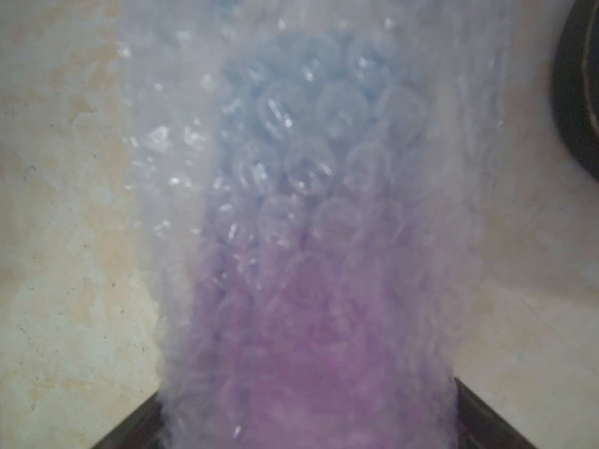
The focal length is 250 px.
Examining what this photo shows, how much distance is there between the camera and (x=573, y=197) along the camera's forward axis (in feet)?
0.358

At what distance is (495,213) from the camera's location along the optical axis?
119 mm

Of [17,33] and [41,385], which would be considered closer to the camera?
[17,33]

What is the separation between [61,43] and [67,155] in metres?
0.067

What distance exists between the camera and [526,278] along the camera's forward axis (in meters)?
0.119

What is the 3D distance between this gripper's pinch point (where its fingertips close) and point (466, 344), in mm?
93

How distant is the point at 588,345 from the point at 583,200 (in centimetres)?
6.7

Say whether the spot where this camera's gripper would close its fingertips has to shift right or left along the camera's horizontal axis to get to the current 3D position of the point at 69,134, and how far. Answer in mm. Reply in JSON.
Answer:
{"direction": "left", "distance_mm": 166}

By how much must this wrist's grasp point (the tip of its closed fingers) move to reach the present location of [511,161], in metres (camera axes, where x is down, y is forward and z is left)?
(-0.082, 0.021, -0.094)

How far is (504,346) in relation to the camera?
4.92 inches

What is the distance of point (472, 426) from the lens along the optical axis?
6.9 cm

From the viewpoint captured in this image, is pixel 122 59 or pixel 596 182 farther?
pixel 122 59

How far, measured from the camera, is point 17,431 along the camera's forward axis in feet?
0.869

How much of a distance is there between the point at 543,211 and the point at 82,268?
0.299 metres

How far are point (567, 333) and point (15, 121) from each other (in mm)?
373

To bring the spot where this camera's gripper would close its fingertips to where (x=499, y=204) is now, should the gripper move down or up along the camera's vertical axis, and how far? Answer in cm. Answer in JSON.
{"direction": "up", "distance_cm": 6.3}

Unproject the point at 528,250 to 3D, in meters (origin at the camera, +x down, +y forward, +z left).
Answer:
(0.012, 0.117, -0.113)

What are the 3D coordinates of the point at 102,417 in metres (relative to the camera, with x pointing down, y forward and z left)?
(0.157, 0.224, 0.171)

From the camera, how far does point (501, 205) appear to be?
0.118m

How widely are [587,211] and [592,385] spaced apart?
0.083m

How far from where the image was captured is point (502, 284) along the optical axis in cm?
12.2

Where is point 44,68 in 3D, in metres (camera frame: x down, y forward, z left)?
(-0.099, 0.187, 0.174)

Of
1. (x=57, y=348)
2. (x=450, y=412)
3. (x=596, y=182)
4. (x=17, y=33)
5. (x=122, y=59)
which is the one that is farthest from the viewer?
(x=57, y=348)

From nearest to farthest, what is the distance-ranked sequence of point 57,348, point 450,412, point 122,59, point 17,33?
point 450,412 → point 122,59 → point 17,33 → point 57,348

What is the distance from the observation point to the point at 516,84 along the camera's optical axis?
0.110 meters

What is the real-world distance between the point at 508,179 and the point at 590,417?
0.122 m

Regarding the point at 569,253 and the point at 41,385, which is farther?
the point at 41,385
